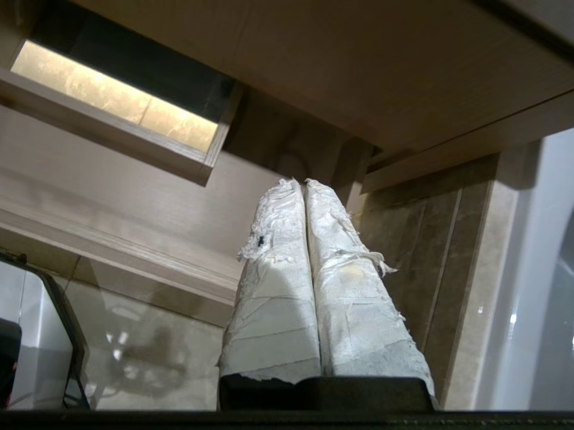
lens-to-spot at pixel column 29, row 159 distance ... 61.9 cm
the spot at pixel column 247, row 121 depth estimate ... 77.2 cm
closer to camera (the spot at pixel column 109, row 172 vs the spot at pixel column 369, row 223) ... the spot at pixel column 109, row 172
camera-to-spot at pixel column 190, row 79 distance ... 71.1 cm
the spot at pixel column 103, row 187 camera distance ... 65.3 cm
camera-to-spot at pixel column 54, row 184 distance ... 63.2 cm
